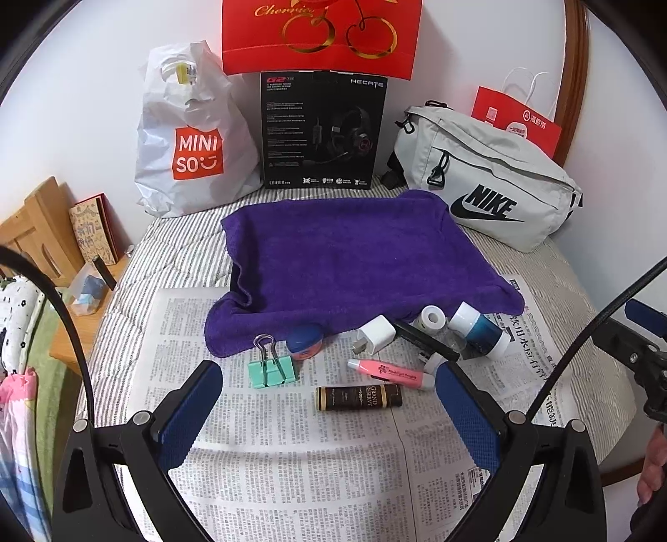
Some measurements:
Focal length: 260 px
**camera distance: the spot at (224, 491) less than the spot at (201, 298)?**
yes

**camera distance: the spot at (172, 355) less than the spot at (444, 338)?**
yes

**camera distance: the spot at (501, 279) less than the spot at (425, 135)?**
yes

